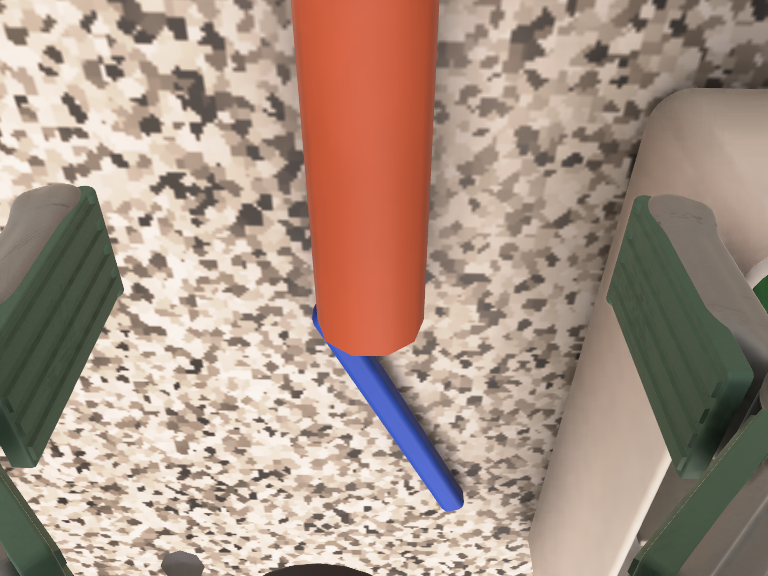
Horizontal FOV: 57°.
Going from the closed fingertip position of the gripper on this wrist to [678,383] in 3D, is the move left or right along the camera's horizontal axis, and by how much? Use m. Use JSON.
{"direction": "right", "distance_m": 0.049}

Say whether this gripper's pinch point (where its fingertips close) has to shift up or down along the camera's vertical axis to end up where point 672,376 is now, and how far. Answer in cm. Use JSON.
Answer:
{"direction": "down", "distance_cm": 2.3}

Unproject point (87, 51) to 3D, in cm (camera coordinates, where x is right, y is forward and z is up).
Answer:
(-7.4, 17.7, 5.9)

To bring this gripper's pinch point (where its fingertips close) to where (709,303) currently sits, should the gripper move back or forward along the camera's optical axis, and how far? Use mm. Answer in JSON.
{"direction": "back", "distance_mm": 31}

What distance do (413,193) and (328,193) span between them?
0.02 meters

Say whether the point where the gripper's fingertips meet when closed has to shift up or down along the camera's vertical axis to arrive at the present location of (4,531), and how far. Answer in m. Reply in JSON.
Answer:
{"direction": "down", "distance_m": 0.035}

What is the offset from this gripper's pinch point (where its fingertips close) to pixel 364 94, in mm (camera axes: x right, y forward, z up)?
(-1, 15, 32)

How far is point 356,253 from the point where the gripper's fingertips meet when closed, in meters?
0.04

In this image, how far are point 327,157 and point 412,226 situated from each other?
0.03 meters

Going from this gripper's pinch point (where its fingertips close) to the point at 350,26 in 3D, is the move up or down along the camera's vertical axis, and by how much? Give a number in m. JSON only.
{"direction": "up", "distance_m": 0.043}

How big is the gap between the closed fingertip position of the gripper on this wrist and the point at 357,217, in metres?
0.04

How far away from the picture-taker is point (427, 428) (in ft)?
0.90

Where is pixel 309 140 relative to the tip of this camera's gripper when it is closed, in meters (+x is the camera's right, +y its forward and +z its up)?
(-0.014, 0.030, 0.025)

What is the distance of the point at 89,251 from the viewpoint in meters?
0.12

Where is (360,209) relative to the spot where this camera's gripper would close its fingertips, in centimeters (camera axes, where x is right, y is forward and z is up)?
(-0.2, 3.5, 1.0)

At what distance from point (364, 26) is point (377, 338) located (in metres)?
0.09

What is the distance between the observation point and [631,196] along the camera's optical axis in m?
0.19

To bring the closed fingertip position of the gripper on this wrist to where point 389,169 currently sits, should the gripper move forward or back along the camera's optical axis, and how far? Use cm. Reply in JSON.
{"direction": "forward", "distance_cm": 2.8}

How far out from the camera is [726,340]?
10.0 centimetres

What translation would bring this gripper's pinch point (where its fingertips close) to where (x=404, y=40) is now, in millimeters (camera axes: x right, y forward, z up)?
(8, 10, 42)
